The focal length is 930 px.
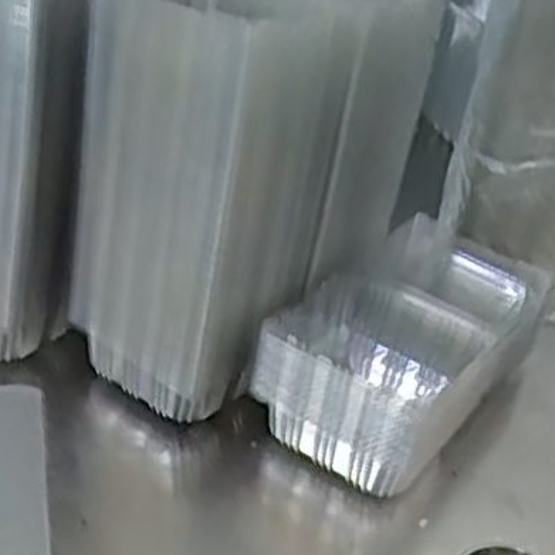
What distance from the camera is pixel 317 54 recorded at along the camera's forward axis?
0.55m

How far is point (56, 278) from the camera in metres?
0.67

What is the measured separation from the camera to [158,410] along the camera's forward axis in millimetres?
650

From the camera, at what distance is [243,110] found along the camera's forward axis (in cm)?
52.4

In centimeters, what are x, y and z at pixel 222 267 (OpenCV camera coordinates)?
(-3.5, -0.6, 58.2)

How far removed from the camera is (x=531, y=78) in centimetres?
71.5

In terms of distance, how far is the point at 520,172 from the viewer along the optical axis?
0.76 metres

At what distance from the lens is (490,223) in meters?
0.79

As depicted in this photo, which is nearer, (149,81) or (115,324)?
(149,81)

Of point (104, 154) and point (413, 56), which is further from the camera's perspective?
point (413, 56)

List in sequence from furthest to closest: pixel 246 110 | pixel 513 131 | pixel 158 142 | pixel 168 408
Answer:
1. pixel 513 131
2. pixel 168 408
3. pixel 158 142
4. pixel 246 110

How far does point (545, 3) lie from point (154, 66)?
30.7cm

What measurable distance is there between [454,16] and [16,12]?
65.9 cm

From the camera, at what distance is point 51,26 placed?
0.59 metres

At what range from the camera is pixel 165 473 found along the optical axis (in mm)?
656

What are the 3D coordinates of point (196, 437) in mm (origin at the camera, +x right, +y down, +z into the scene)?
(-59, 117, 670)

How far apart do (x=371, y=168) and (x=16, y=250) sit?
262mm

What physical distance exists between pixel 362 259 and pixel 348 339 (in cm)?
7.4

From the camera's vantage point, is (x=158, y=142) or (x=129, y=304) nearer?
(x=158, y=142)

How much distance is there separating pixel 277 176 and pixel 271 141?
0.04 metres

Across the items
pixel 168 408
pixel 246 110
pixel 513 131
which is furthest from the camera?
pixel 513 131

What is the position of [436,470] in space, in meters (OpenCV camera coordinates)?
(0.111, 0.135, 0.648)

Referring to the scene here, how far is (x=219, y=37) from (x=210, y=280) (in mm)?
152
